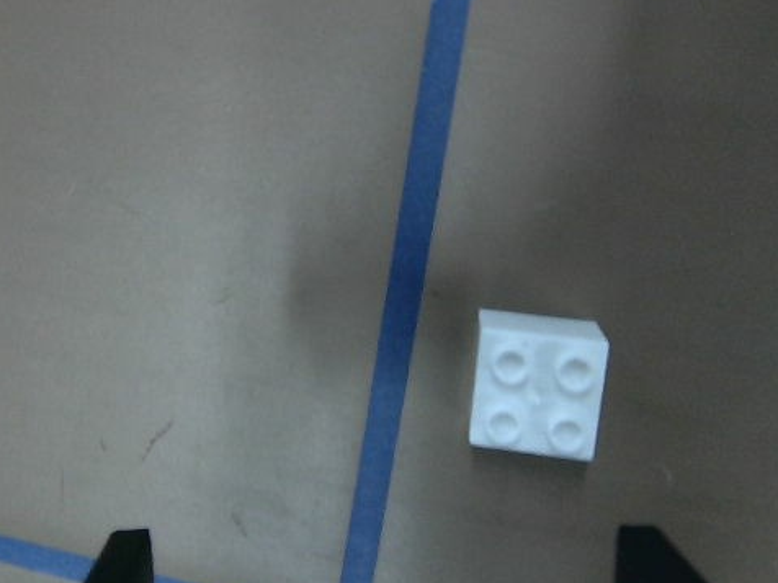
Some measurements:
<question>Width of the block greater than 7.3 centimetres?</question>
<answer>no</answer>
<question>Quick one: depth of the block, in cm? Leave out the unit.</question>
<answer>19.6</answer>
